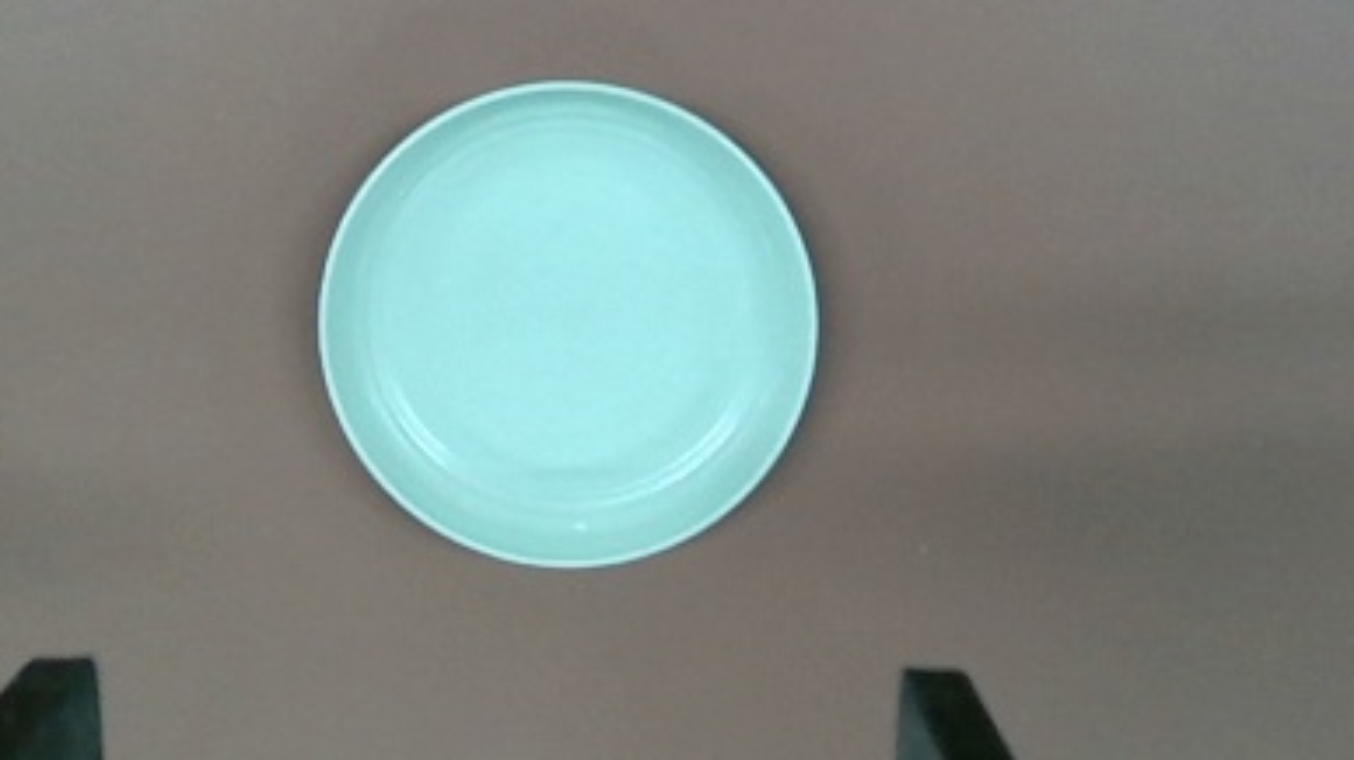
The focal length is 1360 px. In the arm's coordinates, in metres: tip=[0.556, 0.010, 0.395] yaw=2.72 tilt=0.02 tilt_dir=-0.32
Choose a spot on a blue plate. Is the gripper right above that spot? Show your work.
Blue plate: at (572, 288)
Spot straight below the gripper: (580, 238)
Gap right in the picture ≈ -0.004 m
Gap up in the picture ≈ -0.021 m
Picture right, in the arm's axes = (cos(yaw), sin(yaw)) = (cos(2.72), sin(2.72)) = (-0.912, 0.409)
Picture up, in the arm's axes = (-sin(yaw), cos(yaw)) = (-0.409, -0.912)
Move = gap right · picture right + gap up · picture up = -0.004 · (-0.912, 0.409) + (-0.021) · (-0.409, -0.912) = (0.012, 0.018) m
Goal = tip + move = (0.556, 0.010) + (0.012, 0.018) = (0.568, 0.028) m
Distance to move = √(0.012² + 0.018²) = 0.022 m
Lined up (within 0.02 m)? 0.022 ≥ 0.02, so no
